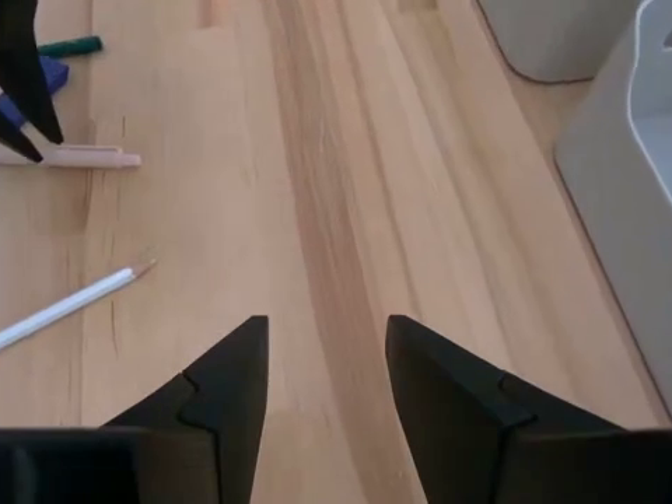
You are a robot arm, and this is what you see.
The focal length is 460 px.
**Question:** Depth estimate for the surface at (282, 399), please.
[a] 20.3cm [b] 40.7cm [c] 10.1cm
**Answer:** [a]

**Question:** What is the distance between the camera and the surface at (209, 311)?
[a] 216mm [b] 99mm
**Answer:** [a]

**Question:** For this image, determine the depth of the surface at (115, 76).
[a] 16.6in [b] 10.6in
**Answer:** [b]

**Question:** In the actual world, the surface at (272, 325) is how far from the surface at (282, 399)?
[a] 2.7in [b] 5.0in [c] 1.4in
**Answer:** [c]

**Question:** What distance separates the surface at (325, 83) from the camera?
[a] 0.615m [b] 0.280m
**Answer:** [b]

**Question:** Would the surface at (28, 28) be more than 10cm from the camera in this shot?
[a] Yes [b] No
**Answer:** [a]

